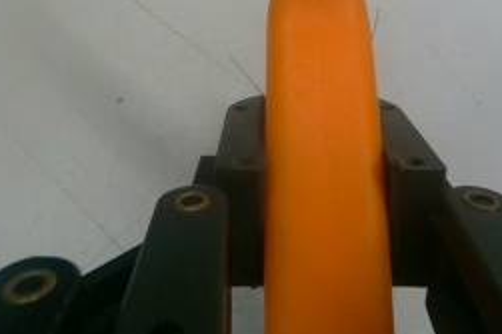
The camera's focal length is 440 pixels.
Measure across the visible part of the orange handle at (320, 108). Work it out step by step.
Actual span ≈ 2.3 cm
Opposite edges: (267, 110), (377, 106)
Span in the image = √((377 − 267)² + (110 − 106)²) = 110 px
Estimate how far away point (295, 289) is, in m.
0.074
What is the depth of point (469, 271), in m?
0.061
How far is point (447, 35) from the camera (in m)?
0.240
